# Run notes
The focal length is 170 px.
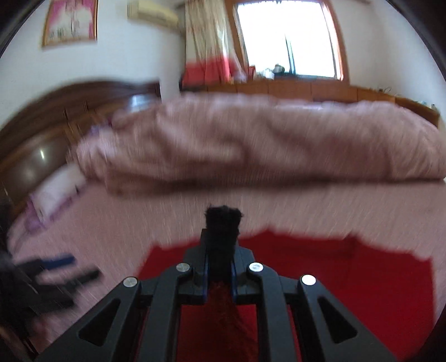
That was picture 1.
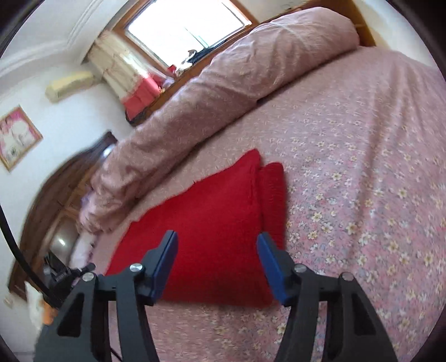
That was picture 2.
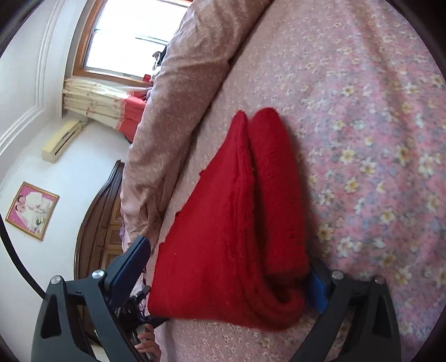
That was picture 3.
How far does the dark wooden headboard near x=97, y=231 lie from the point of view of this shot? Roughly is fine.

52 inches

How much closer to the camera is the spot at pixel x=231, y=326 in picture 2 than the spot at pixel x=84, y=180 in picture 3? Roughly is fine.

57 inches

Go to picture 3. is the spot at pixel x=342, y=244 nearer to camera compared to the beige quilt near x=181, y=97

yes

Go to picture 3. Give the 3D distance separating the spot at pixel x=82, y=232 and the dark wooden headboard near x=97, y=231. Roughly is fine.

7 inches

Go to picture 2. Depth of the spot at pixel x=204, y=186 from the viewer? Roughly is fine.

12 inches

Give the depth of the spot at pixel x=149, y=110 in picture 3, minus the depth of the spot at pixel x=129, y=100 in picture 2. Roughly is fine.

-66 inches

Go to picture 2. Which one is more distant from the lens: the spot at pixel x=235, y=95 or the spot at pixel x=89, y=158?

the spot at pixel x=89, y=158

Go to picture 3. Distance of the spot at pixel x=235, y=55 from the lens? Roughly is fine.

11 inches

